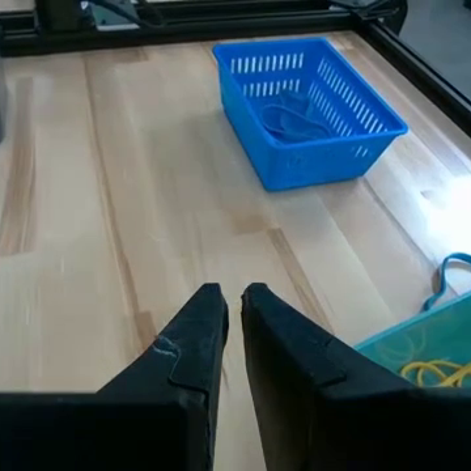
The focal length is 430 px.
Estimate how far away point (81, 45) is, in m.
0.477
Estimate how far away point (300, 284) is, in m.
0.289
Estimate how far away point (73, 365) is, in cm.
24.5
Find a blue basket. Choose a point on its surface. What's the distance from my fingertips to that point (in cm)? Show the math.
Where the fingertips would meet: at (239, 305), depth ≈ 10.9 cm
Blue basket: at (268, 69), depth ≈ 40.0 cm
Forward = object depth − fingertip depth = 40.0 − 10.9 = 29.1 cm
Right of the fingertips ≈ 5.6 cm
Down from the fingertips ≈ -17.2 cm
Total distance = √(forward² + right² + down²) = √(29.1² + 5.6² + (-17.2)²) = 34.3 cm
